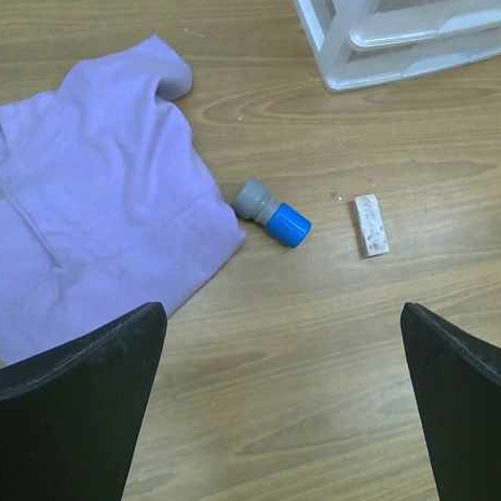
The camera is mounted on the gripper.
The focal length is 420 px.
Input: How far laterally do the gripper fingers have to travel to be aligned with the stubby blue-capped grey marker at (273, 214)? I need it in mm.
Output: left 15 mm
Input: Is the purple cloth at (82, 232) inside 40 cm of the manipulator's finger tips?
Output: yes
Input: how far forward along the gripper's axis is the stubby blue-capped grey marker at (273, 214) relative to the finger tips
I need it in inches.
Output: 6.5 in
